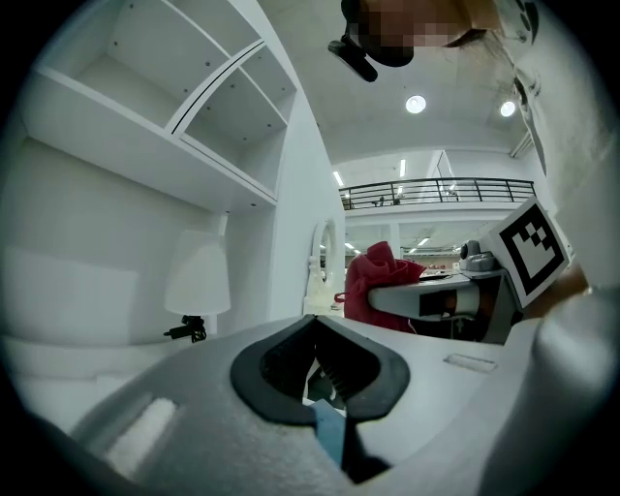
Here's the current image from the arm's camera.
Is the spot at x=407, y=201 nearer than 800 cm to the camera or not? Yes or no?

yes

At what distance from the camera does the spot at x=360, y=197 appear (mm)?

4319 mm

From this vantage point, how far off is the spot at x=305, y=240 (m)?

1.063 m

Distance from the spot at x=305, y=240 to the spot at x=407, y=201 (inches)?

162.8 in

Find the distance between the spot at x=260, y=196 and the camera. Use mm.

320 mm

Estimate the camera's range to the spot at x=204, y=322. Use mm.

400 mm

